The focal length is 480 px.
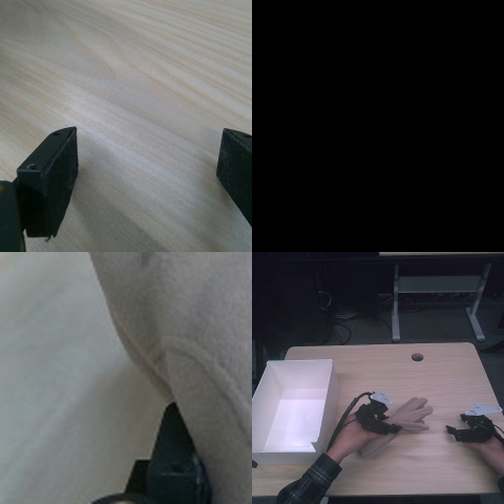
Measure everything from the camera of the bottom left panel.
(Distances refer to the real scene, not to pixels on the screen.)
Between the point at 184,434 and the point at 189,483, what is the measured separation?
0.049 ft

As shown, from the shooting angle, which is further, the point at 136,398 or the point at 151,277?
the point at 136,398

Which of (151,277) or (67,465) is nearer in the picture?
(151,277)

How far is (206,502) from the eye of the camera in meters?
0.079

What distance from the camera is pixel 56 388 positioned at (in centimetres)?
19.5

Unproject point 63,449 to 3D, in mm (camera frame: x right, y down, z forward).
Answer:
(-22, 27, 184)

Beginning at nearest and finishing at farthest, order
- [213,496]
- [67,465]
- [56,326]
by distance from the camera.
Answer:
[213,496] → [67,465] → [56,326]

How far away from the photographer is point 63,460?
182mm

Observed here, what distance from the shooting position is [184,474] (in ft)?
0.255

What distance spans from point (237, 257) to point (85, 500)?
0.382ft

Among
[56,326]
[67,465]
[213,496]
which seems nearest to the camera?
[213,496]

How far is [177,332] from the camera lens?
86mm

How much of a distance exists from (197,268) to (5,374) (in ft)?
0.409

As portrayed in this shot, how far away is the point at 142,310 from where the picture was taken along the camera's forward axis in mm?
97

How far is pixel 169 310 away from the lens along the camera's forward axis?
0.292ft

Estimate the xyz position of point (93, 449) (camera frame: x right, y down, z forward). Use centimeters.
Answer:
(-1.1, 2.7, 18.5)

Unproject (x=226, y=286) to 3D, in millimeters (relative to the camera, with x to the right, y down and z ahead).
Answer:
(18, -16, 84)

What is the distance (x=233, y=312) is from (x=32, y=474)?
120 millimetres

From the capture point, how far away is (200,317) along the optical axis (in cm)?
8.4

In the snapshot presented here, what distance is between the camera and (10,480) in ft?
0.587

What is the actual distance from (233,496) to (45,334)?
143 millimetres

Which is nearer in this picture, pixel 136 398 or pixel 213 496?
pixel 213 496

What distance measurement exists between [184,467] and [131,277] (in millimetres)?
41
